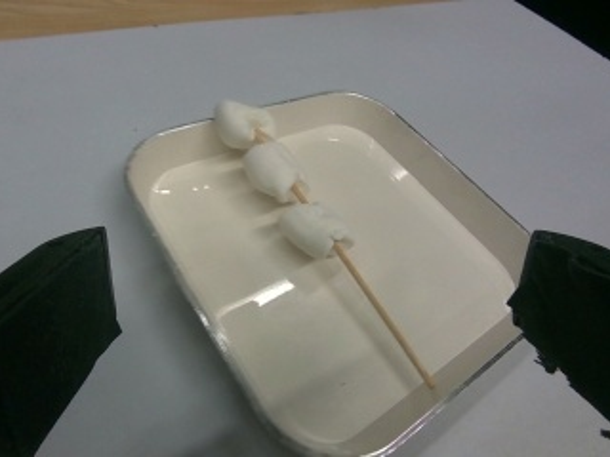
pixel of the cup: Not in frame.
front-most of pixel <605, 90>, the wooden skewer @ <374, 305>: wooden skewer @ <374, 305>
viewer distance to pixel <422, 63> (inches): 12.6
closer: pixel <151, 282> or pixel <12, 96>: pixel <151, 282>
